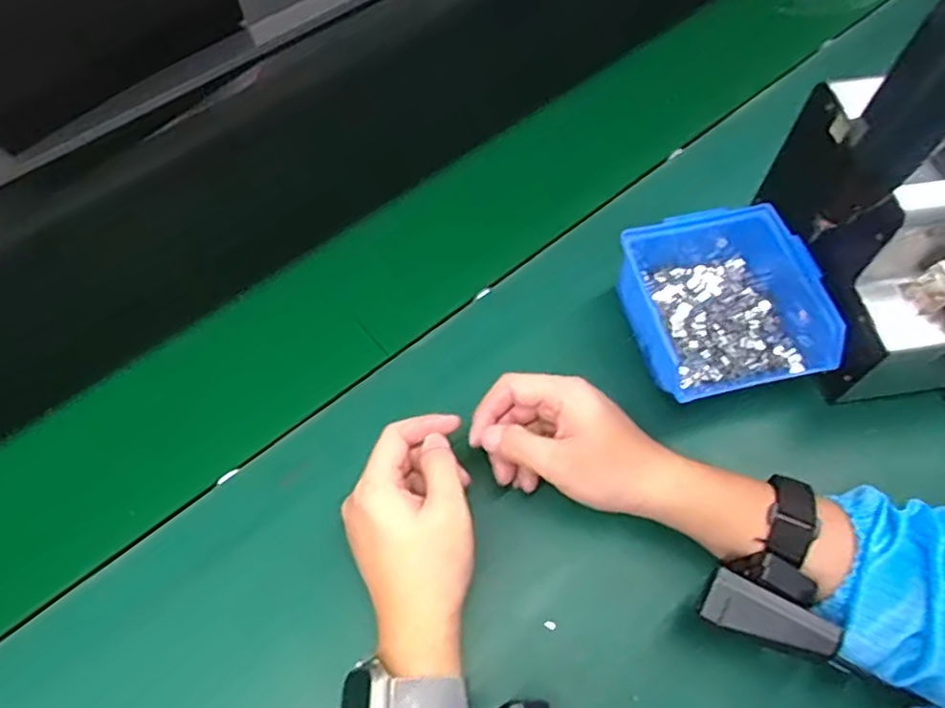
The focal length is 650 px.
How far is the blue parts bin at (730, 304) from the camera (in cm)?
46.6
